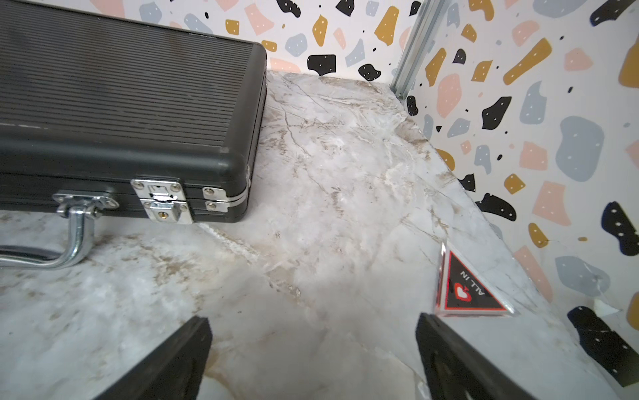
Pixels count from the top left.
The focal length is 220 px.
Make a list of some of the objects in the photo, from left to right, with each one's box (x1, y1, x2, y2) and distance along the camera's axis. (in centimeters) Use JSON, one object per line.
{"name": "black briefcase", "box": [0, 0, 266, 224], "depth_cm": 14.3}
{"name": "black triangular all-in button", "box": [444, 251, 507, 311], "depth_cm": 18.1}

